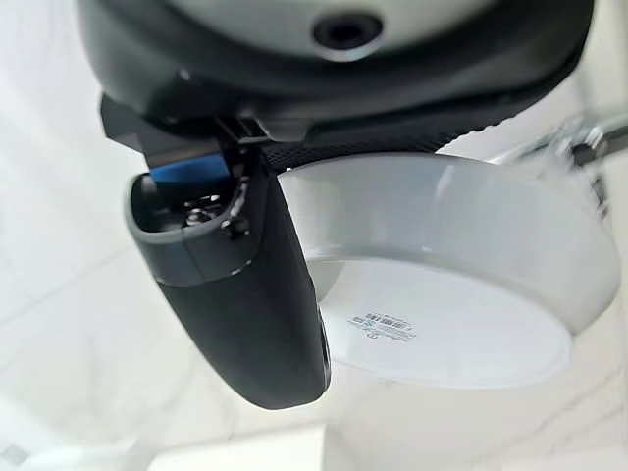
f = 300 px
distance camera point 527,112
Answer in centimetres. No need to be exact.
approx. 33 cm

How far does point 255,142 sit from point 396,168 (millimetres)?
approx. 53 mm

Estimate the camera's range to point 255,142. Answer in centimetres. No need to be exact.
approx. 6 cm

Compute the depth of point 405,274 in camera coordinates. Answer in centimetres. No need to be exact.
approx. 13 cm

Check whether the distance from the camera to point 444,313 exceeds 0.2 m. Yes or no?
no

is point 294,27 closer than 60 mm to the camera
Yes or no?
yes

